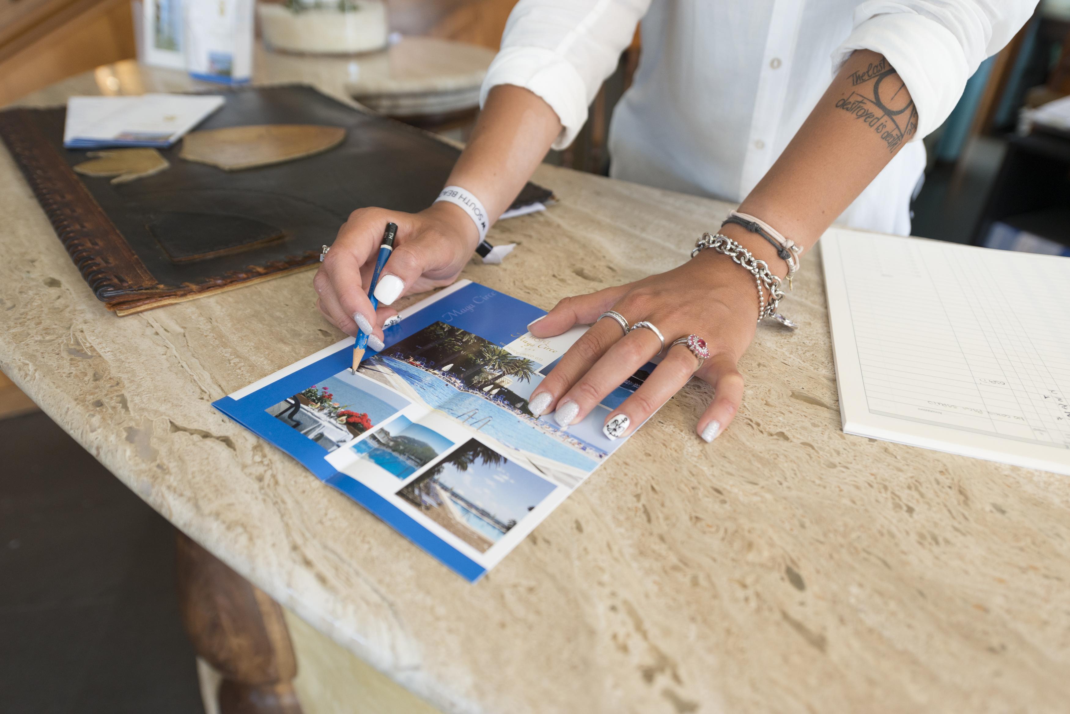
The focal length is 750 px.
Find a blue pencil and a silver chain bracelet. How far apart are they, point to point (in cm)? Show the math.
Blue pencil: at (371, 290), depth ≈ 43.0 cm
Silver chain bracelet: at (751, 269), depth ≈ 44.4 cm
Difference across the image ≈ 22.1 cm
Depth difference = 44.4 − 43.0 = 1.4 cm
Straight-line distance = √(difference across the image² + depth difference²) = √(22.1² + 1.4²) = 22.1 cm
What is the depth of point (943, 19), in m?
0.454
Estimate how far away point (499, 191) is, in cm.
54.1
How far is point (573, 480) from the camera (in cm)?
34.3
